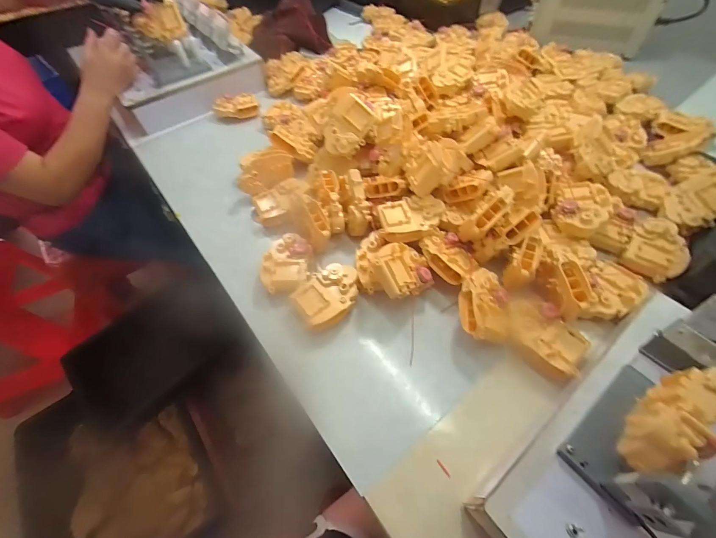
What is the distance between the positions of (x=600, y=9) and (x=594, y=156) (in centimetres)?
52.6

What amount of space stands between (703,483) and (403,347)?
0.284 metres

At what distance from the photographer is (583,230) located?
0.443 m

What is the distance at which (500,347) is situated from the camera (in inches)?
15.72

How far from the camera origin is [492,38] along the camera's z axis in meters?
0.738

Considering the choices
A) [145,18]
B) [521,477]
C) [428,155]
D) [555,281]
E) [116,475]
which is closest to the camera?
[521,477]

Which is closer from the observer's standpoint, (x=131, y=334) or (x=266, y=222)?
(x=266, y=222)

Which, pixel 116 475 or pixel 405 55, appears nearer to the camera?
pixel 405 55

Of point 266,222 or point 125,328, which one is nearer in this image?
point 266,222

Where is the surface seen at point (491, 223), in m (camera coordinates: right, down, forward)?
(0.179, -0.061, 0.429)

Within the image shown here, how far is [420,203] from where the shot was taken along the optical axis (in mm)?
479

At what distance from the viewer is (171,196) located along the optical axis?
0.611 meters

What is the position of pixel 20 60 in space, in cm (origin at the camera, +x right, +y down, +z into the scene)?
(-68.4, -42.1, 64.8)

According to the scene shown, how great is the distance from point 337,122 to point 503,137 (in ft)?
0.915

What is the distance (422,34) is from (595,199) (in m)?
0.711

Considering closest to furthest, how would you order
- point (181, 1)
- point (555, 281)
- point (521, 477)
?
point (521, 477) → point (555, 281) → point (181, 1)

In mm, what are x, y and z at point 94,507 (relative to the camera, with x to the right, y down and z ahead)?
(-725, 655, 880)

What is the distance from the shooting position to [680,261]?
427mm

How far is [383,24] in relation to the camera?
0.911 meters

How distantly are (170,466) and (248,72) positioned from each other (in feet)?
3.668

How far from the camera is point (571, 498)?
0.267 m

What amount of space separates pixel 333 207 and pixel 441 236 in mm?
168

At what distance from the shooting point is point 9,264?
100.8cm
